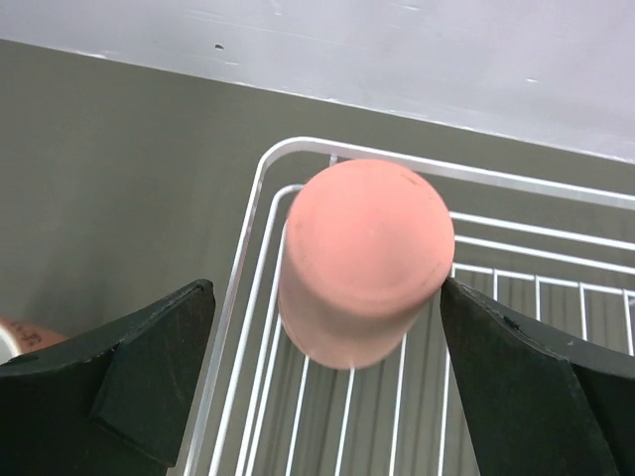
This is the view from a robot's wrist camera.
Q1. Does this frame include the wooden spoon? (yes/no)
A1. no

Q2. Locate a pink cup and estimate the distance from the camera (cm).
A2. x=362, y=263, 12.2 cm

